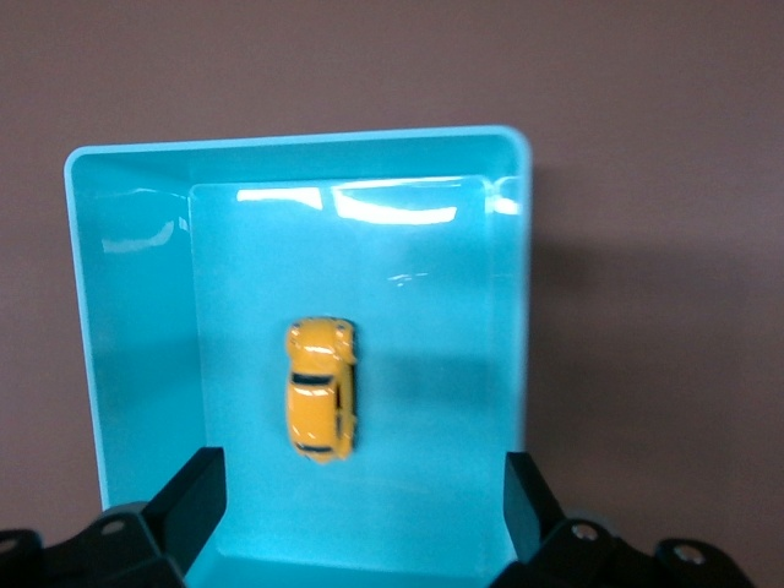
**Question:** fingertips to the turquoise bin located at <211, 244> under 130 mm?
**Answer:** no

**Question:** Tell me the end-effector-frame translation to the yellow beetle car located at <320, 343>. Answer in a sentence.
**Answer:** Using the gripper's own axes, the move from the fingertips to the yellow beetle car located at <320, 343> is 42 mm left, 17 mm up and 165 mm forward.

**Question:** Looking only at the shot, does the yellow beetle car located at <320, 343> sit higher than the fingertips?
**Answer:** Yes.

